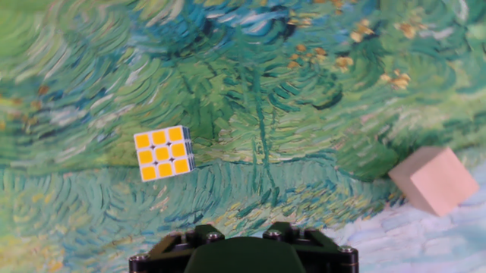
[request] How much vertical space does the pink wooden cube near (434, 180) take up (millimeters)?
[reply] 58 mm
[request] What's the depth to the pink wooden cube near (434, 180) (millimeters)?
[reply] 393 mm
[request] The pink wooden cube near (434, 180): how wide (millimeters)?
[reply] 75 mm
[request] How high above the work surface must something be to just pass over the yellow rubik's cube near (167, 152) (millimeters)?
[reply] 55 mm
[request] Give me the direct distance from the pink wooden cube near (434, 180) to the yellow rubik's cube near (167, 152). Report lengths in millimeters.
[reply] 306 mm
